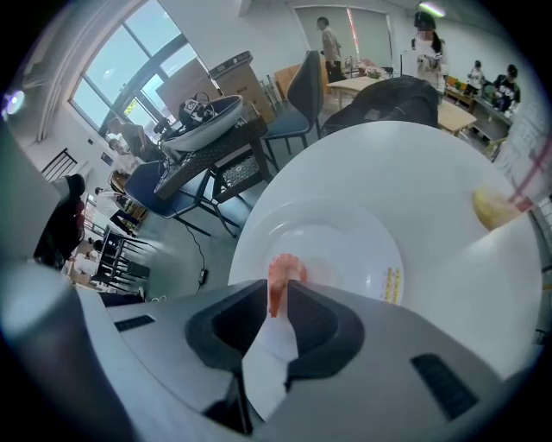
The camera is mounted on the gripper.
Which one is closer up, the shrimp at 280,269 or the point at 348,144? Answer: The shrimp at 280,269, it seems.
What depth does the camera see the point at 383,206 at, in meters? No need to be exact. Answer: 0.12 m.
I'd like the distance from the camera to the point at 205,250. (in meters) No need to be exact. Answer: Depth: 1.08 m.
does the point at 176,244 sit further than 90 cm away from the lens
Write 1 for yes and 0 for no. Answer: 1
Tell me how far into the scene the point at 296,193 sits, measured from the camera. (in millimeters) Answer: That's 163 mm.
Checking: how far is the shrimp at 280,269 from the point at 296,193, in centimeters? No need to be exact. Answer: Best guess: 9 cm.
